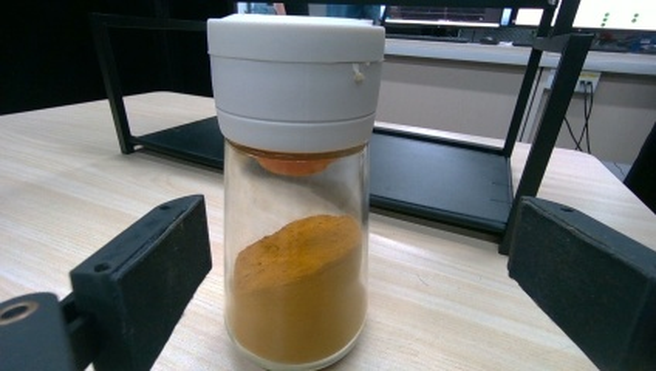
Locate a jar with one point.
(297,194)
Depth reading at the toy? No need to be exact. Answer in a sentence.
This photo doesn't show any toy.
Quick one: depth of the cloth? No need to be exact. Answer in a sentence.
I don't see the cloth anywhere in the frame.
